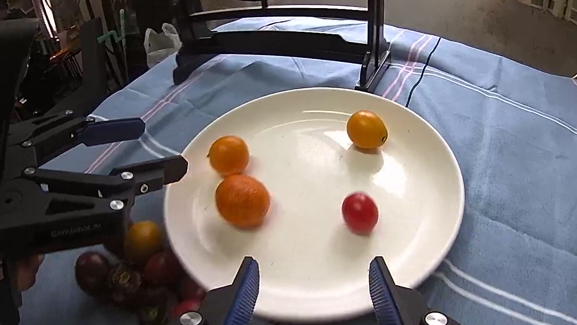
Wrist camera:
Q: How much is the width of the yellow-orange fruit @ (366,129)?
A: 36 millimeters
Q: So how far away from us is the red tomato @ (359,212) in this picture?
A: 216 millimeters
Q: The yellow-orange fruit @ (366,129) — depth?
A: 271 millimeters
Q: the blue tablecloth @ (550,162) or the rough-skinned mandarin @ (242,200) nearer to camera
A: the rough-skinned mandarin
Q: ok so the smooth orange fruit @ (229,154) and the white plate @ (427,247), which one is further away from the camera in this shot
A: the smooth orange fruit
